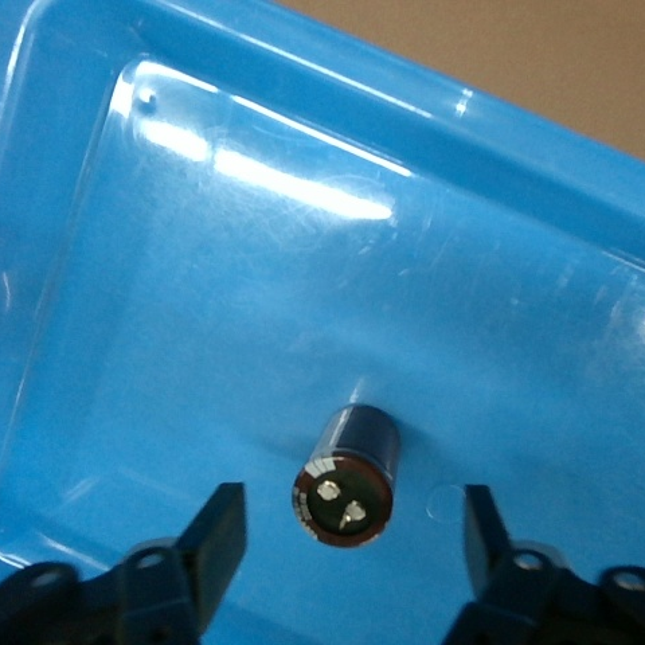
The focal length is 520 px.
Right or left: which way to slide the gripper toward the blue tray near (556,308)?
Right

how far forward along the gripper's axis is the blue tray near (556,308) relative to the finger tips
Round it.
3 centimeters

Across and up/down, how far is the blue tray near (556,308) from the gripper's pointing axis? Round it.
Right by 7 centimeters / up by 7 centimeters

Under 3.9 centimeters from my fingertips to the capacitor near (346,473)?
Yes

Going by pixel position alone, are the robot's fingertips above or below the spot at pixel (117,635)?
Above

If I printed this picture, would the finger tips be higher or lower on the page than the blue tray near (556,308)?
Lower

